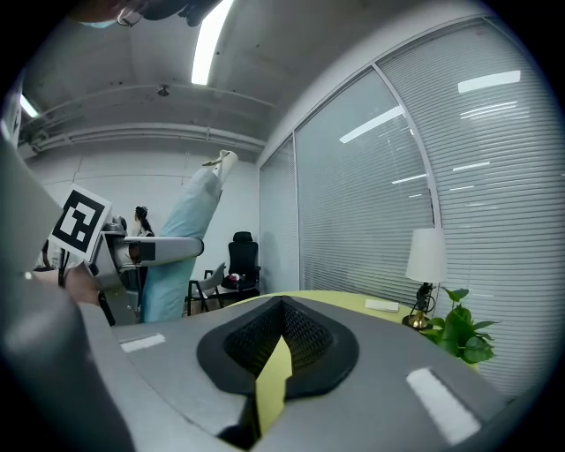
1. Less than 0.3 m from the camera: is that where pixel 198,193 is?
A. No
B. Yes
B.
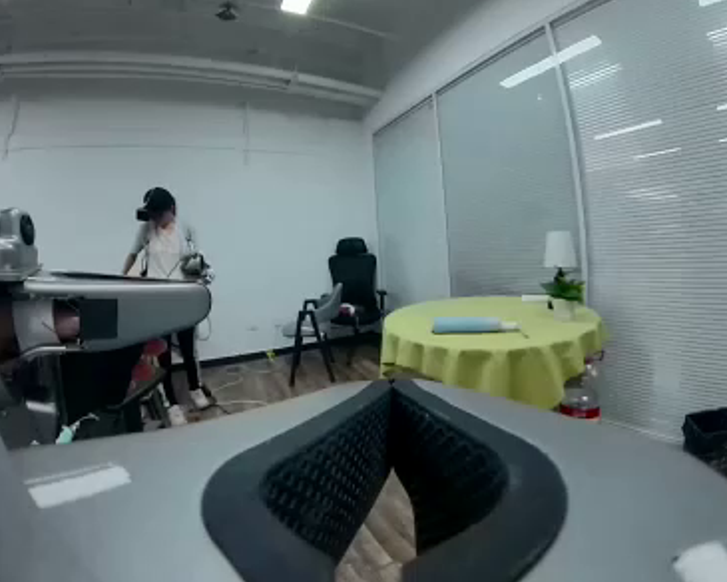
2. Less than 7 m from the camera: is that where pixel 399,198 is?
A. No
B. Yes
B.
